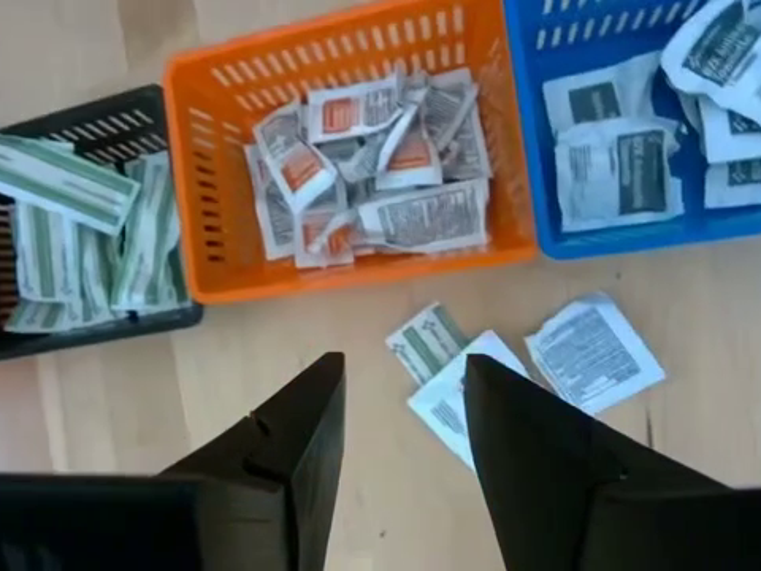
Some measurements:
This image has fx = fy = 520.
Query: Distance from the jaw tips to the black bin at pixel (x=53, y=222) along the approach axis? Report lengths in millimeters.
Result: The black bin at pixel (x=53, y=222) is 165 mm ahead.
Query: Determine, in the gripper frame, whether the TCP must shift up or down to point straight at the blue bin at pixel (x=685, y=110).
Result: In the end effector's frame, the vertical direction toward the blue bin at pixel (x=685, y=110) is up.
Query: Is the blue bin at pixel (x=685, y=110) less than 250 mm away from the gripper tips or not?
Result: Yes
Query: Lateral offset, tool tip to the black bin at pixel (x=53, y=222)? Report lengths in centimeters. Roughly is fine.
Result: Roughly 17 cm left.
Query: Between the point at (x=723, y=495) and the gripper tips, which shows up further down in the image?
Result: The point at (x=723, y=495) is further down in the image.
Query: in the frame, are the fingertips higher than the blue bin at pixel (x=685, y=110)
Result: No.
